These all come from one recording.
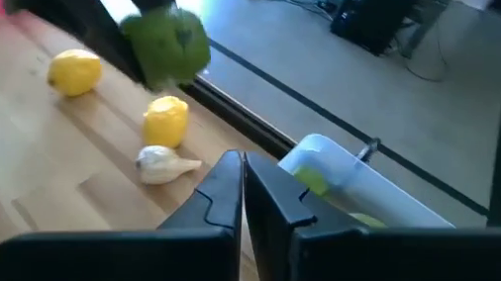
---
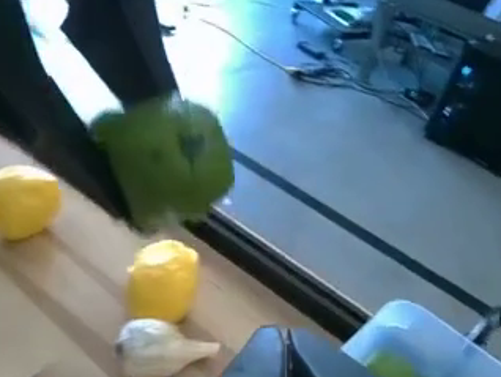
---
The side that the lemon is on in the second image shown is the left.
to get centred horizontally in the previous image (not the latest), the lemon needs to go right.
